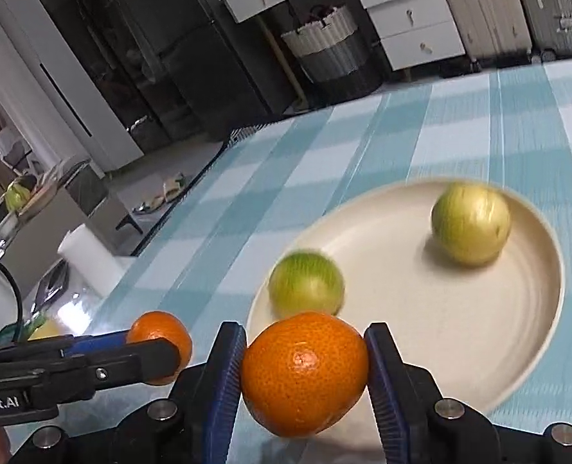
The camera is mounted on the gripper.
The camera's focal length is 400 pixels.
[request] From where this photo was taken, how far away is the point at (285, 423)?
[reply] 0.103 meters.
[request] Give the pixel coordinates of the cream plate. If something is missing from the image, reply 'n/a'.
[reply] (510, 341)
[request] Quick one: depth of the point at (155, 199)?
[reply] 2.333 meters.
